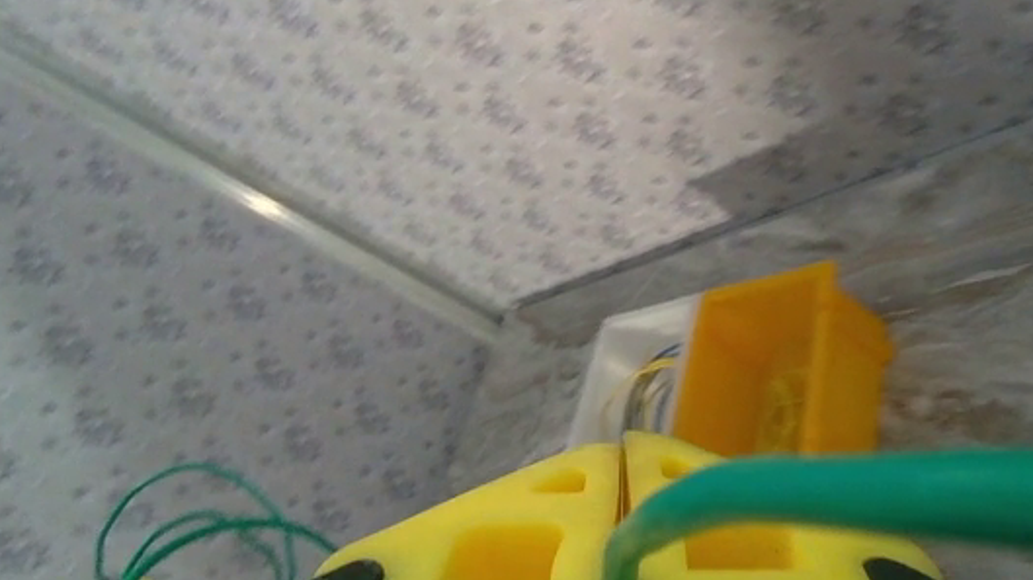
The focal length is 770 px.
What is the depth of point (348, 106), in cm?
75.9
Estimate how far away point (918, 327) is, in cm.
51.5
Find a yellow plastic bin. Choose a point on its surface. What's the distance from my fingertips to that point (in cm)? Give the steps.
Where the fingertips would meet: at (622, 475), depth ~ 9.3 cm
Yellow plastic bin: at (787, 356), depth ~ 57.6 cm
Ahead = object depth - fingertip depth = 57.6 - 9.3 = 48.3 cm
Right of the fingertips ~ 13.1 cm
Down from the fingertips ~ 9.3 cm
Straight-line distance = sqrt(ahead**2 + right**2 + down**2) = sqrt(48.3**2 + 13.1**2 + 9.3**2) = 50.9 cm
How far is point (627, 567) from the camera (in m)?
0.06
